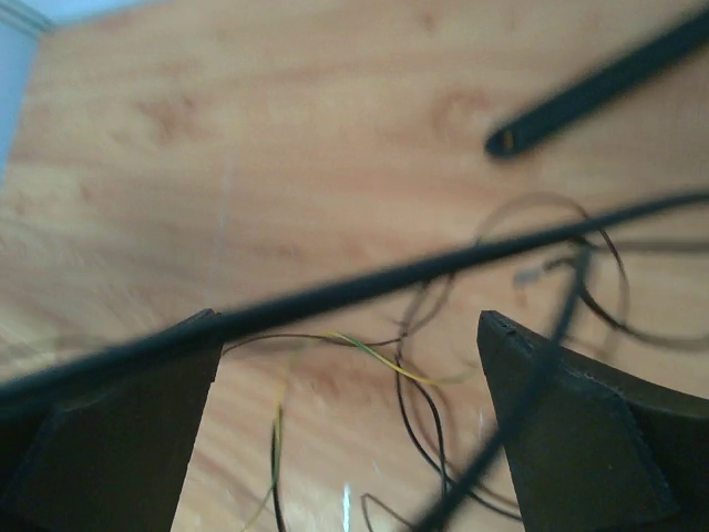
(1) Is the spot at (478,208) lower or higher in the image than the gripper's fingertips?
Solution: Higher.
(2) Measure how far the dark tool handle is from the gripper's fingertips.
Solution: Around 19.6 centimetres.
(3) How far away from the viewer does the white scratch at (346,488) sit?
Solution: Around 26.8 centimetres.
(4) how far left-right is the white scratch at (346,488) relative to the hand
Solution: Right by 0.3 centimetres.
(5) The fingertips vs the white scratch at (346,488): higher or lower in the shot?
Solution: Higher.
